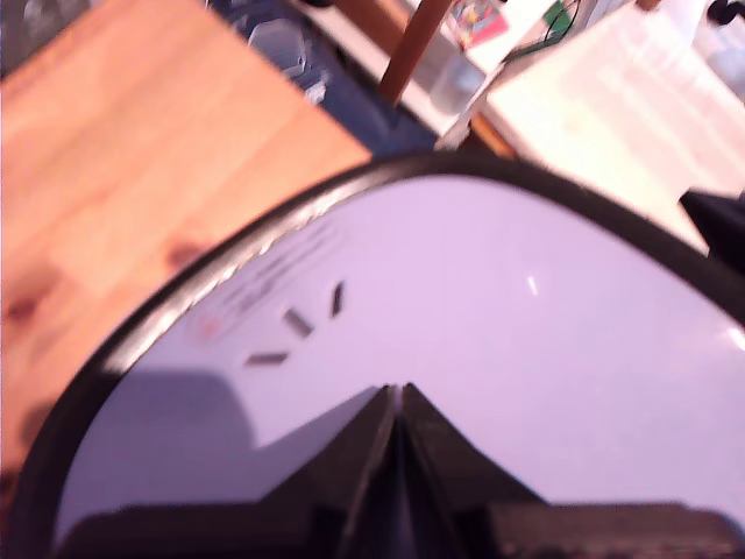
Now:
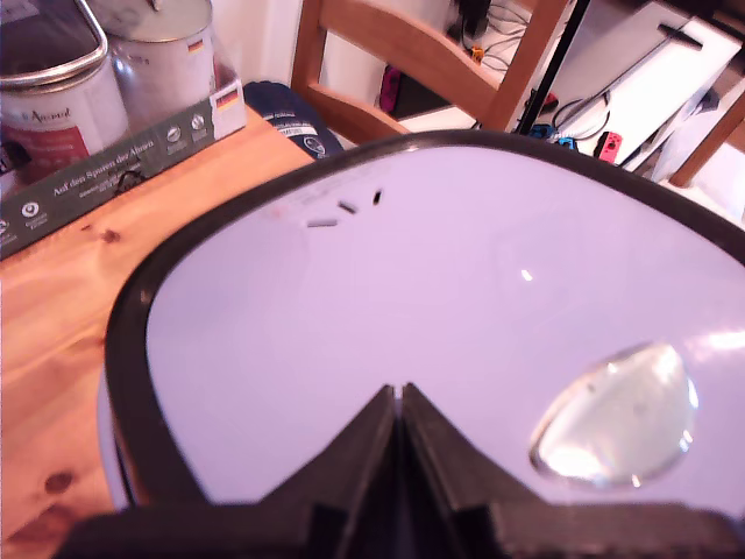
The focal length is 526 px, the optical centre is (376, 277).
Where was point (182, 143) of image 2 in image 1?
[49, 23]
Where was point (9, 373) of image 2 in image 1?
out of view
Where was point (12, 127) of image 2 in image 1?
out of view
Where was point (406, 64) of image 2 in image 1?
out of view
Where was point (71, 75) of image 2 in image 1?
out of view
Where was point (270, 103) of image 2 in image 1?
out of view
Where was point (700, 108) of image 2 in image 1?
out of view
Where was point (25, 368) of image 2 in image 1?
out of view
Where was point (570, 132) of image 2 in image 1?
out of view
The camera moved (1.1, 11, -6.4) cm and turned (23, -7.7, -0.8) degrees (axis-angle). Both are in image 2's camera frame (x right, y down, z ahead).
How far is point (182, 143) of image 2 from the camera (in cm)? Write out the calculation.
In image 1: (49, 23)
Lens distortion: small
Without the rotation = (49, 23) rotated by (-23, 7.7, 0.8) degrees = (167, 257)
Shift in y = 257 - 143 = 114 px
Pixels from centre = 257 - 277 = -20 px
Depth = (focal length · move down - pixels from centre · move ahead) / shift = (526 · 11 - (-20) · (-6.4)) / 114 = (5786 - 128) / 114 = 5658 / 114 = 49.6 cm
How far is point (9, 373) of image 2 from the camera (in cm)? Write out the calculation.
In image 1: out of view, so can't triangulate
Depth ≈ 37.1 cm
